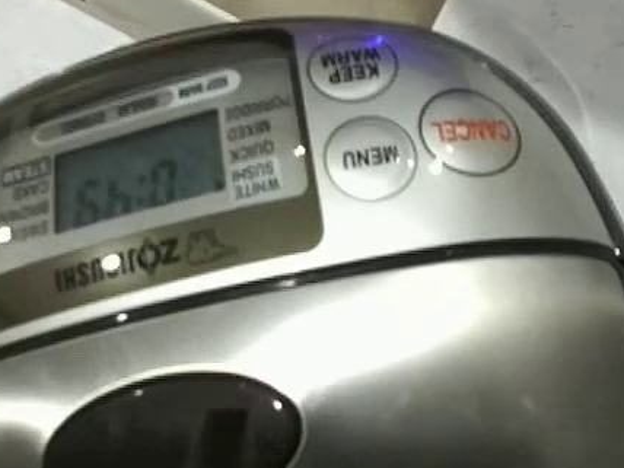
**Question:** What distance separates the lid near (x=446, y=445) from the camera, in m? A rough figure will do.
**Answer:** Looks like 0.22 meters.

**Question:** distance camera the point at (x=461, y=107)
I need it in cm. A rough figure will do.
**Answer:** It's about 24 centimeters away.

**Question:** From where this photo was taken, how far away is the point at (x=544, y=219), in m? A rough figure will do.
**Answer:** The camera is 0.24 meters from the point at (x=544, y=219).

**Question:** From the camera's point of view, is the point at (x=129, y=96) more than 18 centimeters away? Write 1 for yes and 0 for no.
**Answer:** 1

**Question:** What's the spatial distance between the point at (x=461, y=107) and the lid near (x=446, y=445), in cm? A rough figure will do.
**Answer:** I get 8 centimeters.

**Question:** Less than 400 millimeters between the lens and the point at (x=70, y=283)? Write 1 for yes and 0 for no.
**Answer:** 1

